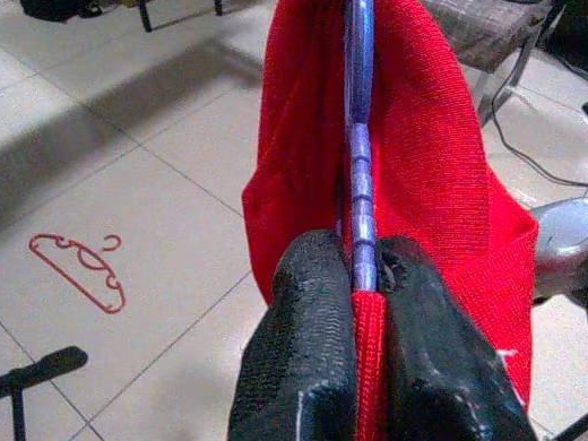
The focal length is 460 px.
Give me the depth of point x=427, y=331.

Close to 2.4 inches.

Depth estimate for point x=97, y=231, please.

Roughly 43.0 inches.

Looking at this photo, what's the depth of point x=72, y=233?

It's roughly 42.6 inches from the lens.

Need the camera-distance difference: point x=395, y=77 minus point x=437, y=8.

Approximately -35.7 inches.

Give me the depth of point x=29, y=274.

Looks like 39.9 inches.

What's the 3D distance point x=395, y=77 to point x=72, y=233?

Approximately 43.7 inches.

